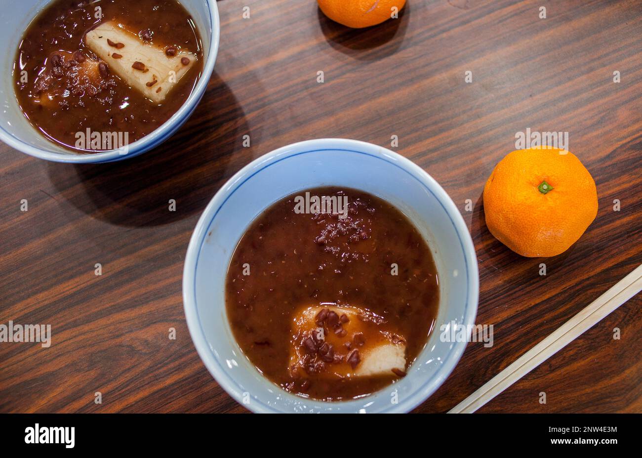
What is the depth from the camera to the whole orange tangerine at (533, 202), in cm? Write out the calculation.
Edges: (482, 200), (598, 200)
True size across the line of sight ~ 6.1 cm
Apparent size = 598 - 482 = 116 px
Focal length ~ 700 px
Distance from the camera = focal length * true size / apparent size = 700 * 6.1 / 116 = 36.8 cm
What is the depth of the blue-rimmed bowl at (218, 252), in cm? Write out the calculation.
Edges: (182, 276), (478, 276)
True size across the line of sight ~ 14.9 cm
Apparent size = 478 - 182 = 296 px
Distance from the camera = focal length * true size / apparent size = 700 * 14.9 / 296 = 35.2 cm
